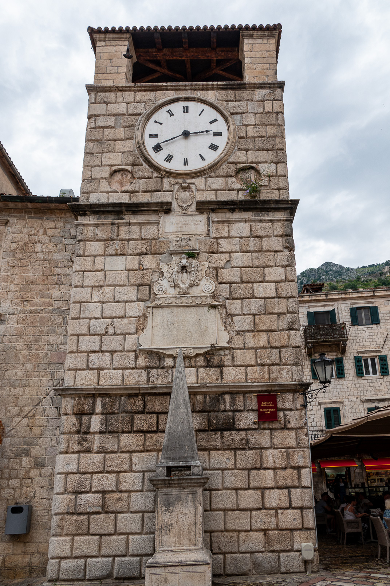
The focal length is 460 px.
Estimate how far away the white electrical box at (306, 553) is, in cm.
642.2
